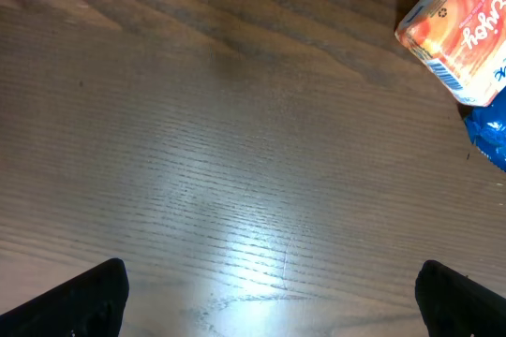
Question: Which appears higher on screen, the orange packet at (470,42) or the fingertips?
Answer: the orange packet at (470,42)

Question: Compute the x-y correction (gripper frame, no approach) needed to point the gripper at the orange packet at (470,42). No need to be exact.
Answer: 12 centimetres to the right / 6 centimetres up

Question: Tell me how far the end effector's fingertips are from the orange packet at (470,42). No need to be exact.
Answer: 18 centimetres

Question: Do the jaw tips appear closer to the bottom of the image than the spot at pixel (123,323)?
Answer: no

